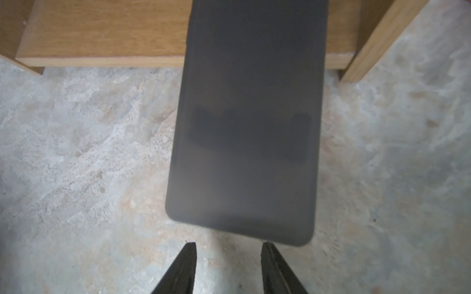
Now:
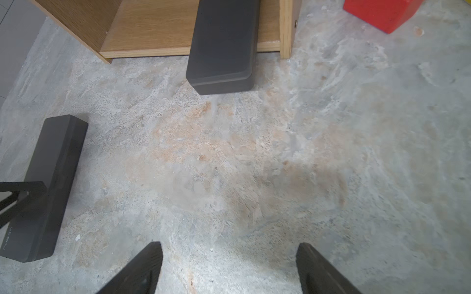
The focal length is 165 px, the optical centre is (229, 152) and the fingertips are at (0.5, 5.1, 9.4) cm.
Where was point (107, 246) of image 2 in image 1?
out of view
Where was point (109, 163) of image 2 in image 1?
[51, 255]
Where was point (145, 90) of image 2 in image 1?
[102, 125]
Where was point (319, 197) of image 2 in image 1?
out of view
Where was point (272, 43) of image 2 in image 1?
[337, 56]
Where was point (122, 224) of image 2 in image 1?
out of view
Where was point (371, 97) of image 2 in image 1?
out of view
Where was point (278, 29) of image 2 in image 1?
[356, 32]
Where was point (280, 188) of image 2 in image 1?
out of view
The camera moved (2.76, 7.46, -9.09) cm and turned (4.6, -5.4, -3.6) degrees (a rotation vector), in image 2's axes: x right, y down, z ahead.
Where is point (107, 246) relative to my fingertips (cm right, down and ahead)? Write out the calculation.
Same point in image 1: out of view, so can't triangulate
Depth by eye ≈ 20.9 cm
Right of the camera ≈ -15.5 cm
Down from the camera ≈ 11.1 cm
Offset = (right, down, depth) - fingertips = (-15.5, 11.1, 20.9) - (0.5, 5.1, 9.4) = (-16.0, 6.0, 11.5) cm
If I closed now, would that point be between the fingertips? no
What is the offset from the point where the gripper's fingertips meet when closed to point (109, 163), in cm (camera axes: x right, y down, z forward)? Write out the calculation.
Same point in image 1: (51, 255)
Lens distortion: small
Without the rotation = (51, 255) rotated by (-4.6, 5.4, 3.6) degrees = (68, 253)
Parallax in y = 253 - 163 = 90 px
Pixels from centre = 253 - 152 = 101 px
Depth = (focal length · move down - pixels from centre · move ahead) / parallax = (165 · 7.46 - 101 · (-9.09)) / 90 = (1230.9 - (-918.09)) / 90 = 2148.99 / 90 = 23.9 cm
Right of the camera ≈ -17.4 cm
Down from the camera ≈ 1.4 cm
Offset = (right, down, depth) - fingertips = (-17.4, 1.4, 23.9) - (0.5, 5.1, 9.4) = (-17.9, -3.7, 14.5) cm
If I closed now, would that point be between the fingertips? no
